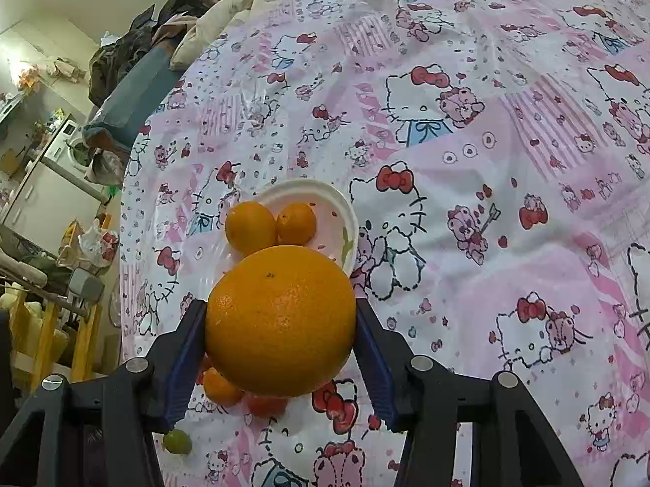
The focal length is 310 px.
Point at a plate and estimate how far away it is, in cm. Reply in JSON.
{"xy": [334, 239], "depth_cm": 30.3}
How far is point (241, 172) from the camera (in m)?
0.430
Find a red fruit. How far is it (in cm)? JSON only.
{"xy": [262, 406], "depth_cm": 23.4}
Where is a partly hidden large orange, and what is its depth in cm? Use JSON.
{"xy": [281, 313], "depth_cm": 9.6}
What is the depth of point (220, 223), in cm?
41.7
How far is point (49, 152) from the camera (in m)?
2.102
